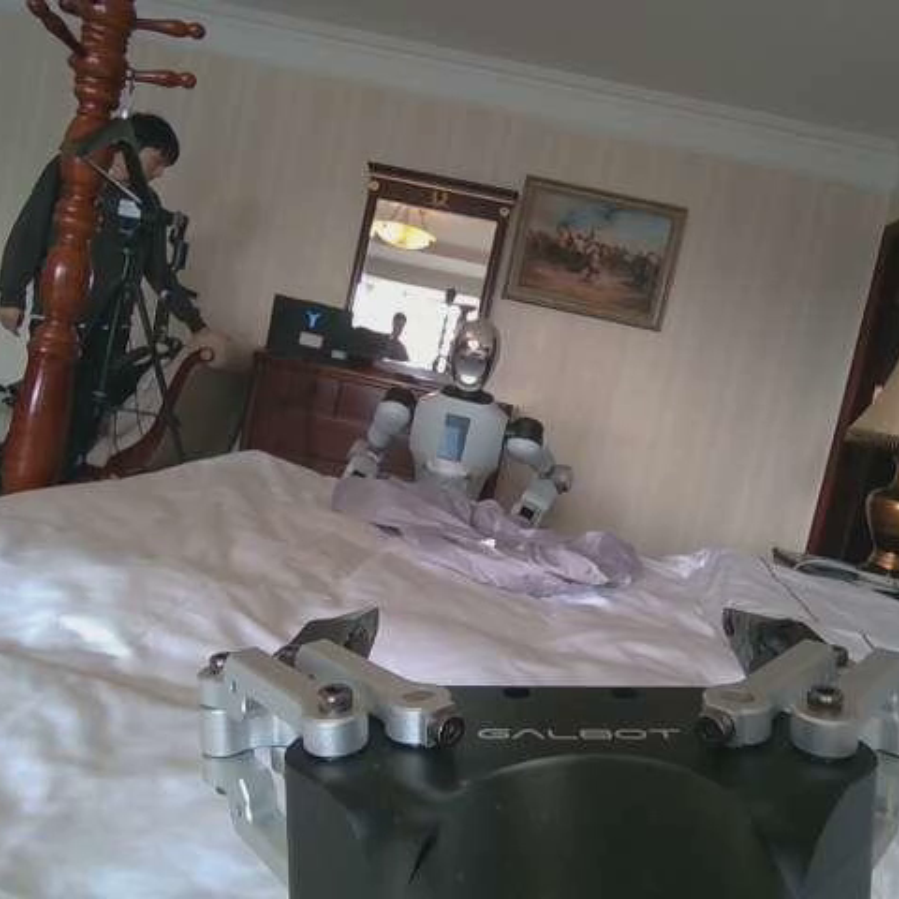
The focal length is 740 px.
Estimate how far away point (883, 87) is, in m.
3.045
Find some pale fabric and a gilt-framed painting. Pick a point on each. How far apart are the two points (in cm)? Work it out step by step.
Pale fabric: pixel (83, 600), depth ≈ 68.6 cm
Gilt-framed painting: pixel (594, 251), depth ≈ 361.7 cm
Difference across the image ≈ 138.4 cm
Depth difference = 361.7 - 68.6 = 293.1 cm
Distance = √(difference across the image² + depth difference²) = √(138.4² + 293.1²) = 324.1 cm
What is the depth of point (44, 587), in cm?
70.0
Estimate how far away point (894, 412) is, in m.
2.287
